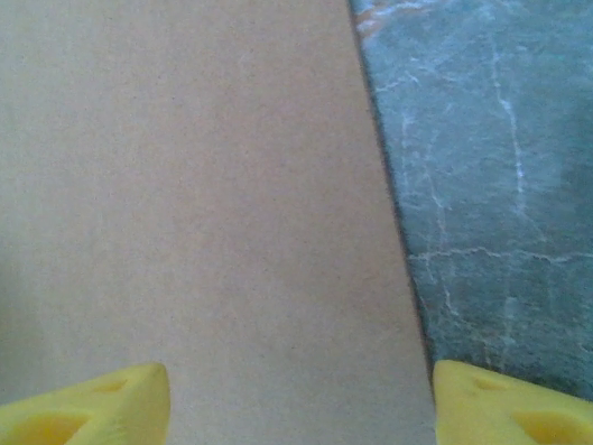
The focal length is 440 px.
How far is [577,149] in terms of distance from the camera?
7.5 centimetres

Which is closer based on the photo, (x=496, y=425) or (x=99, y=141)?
(x=496, y=425)

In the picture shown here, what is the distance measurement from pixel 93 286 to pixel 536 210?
0.527 feet

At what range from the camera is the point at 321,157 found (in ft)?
0.35

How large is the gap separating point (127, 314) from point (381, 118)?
4.76 inches

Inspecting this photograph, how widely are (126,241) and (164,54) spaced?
67 millimetres

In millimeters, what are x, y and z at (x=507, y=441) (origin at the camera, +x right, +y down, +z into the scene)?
(30, 31, 62)

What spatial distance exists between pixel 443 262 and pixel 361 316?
0.080 feet

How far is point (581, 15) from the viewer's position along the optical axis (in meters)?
0.07

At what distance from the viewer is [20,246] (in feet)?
0.70

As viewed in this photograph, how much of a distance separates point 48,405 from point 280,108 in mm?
80

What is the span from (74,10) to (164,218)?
0.290 ft

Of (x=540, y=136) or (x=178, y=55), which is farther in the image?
(x=178, y=55)

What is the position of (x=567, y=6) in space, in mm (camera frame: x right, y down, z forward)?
(46, -37, 74)

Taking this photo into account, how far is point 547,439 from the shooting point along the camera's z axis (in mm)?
73

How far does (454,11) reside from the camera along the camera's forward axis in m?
0.08

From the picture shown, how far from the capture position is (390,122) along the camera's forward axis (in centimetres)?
9.5

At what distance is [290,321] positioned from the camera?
117 mm

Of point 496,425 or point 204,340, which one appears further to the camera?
point 204,340

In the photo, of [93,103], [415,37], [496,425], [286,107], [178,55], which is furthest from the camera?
[93,103]

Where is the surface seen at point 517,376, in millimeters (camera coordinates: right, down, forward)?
(43, 30, 86)

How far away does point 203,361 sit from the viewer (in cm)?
14.1

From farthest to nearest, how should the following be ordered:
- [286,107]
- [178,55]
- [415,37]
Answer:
[178,55], [286,107], [415,37]
